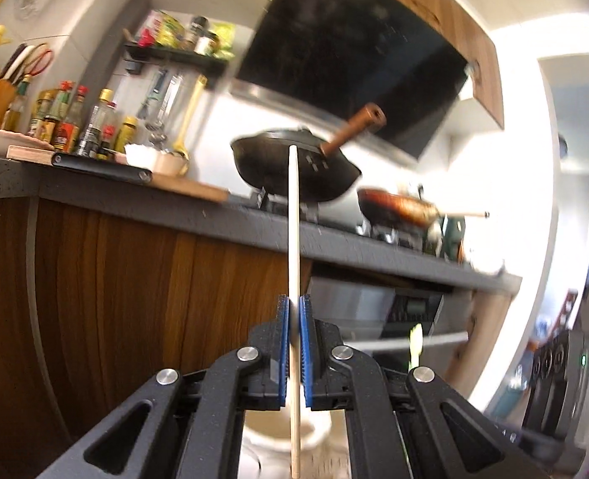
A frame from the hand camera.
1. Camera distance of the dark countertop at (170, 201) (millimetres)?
Approximately 299 millimetres.
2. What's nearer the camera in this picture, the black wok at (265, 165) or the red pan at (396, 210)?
It's the black wok.
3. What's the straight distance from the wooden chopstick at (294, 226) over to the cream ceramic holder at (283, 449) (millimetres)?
I get 144 millimetres.
